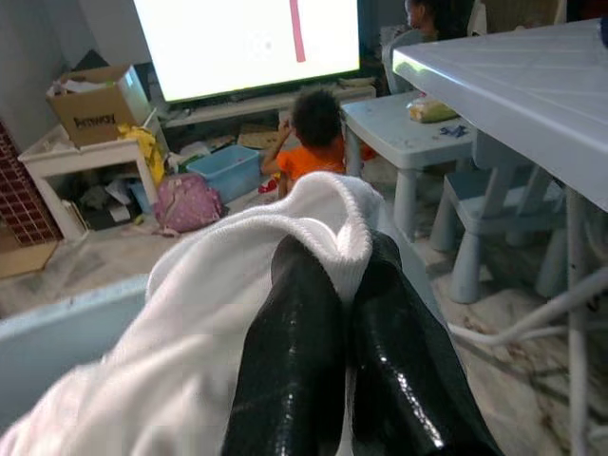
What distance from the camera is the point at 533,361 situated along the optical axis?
0.93 meters

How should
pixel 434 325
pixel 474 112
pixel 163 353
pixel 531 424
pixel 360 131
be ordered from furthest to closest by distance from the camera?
pixel 360 131, pixel 531 424, pixel 474 112, pixel 163 353, pixel 434 325

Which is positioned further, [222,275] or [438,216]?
[438,216]

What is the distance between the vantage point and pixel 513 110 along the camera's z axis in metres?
0.41

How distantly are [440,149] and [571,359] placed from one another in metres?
0.53

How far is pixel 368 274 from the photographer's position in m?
0.07

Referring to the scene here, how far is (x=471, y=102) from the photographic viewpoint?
0.51 metres

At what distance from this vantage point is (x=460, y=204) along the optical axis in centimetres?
104.8

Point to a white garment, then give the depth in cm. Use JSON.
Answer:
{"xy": [190, 333], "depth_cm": 10.5}

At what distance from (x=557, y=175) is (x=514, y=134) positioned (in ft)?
0.26

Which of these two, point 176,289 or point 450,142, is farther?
point 450,142

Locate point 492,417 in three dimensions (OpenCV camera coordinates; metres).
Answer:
(0.415, 0.422, 0.851)

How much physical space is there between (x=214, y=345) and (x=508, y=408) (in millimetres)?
970

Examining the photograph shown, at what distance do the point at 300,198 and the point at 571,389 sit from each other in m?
0.82

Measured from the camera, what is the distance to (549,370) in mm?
913

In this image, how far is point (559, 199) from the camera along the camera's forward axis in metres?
0.97

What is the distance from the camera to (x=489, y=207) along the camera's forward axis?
3.116 ft

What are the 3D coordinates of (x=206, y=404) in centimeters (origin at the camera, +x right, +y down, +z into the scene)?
(-2.5, 4.4, 9.6)
